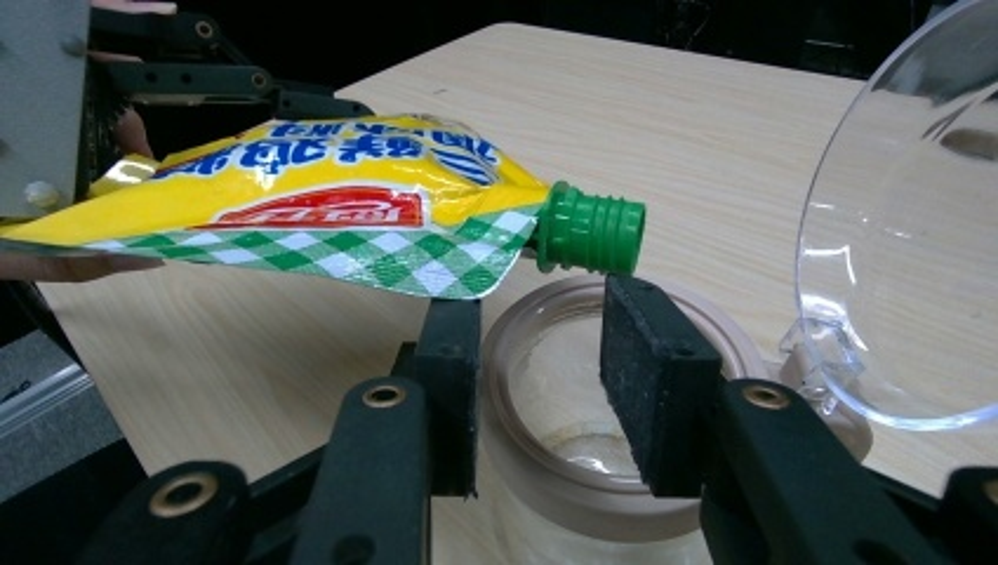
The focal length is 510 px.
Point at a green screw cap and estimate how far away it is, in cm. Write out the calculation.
Location: (591, 227)
Opposite edges: (539, 223), (637, 245)
Apparent size = sqrt((637 - 539)^2 + (245 - 223)^2) = 100 px
True size: about 2.0 cm
Distance = focal length * true size / apparent size = 510 * 2.0 / 100 = 10.2 cm
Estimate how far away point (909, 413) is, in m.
0.100
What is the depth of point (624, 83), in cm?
51.2
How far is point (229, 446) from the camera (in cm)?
24.4
